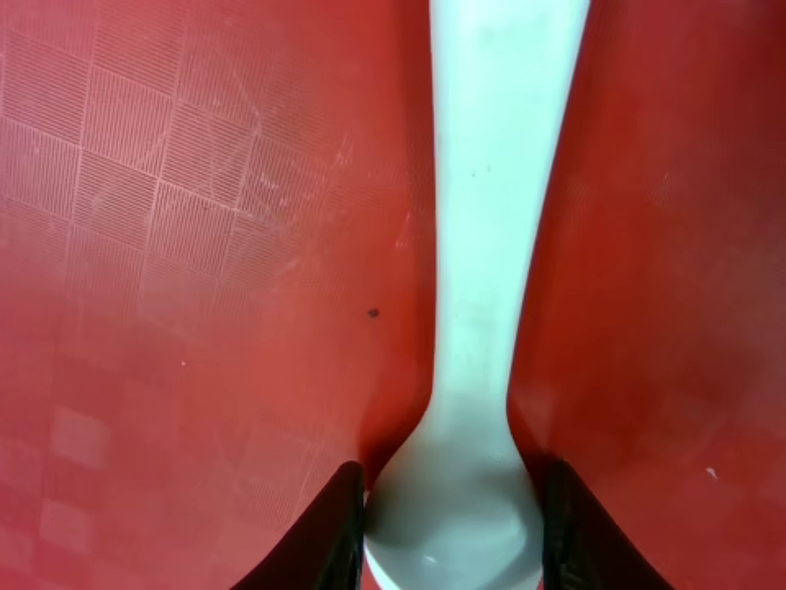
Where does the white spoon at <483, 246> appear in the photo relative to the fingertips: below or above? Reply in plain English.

The white spoon at <483, 246> appears above the fingertips in the photo.

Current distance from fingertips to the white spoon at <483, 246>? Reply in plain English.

The Euclidean distance from the gripper fingertips to the white spoon at <483, 246> is 0.046m.

